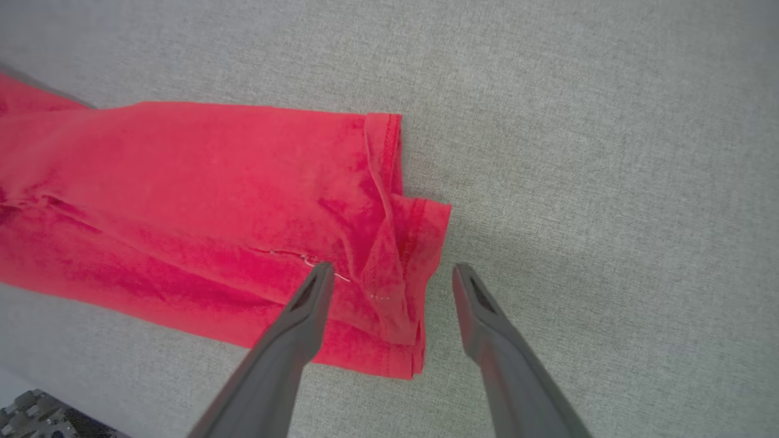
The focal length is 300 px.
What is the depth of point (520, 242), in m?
0.170
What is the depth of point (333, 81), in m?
0.185
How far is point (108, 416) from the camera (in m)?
0.193
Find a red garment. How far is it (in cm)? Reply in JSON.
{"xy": [179, 204], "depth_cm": 16.0}
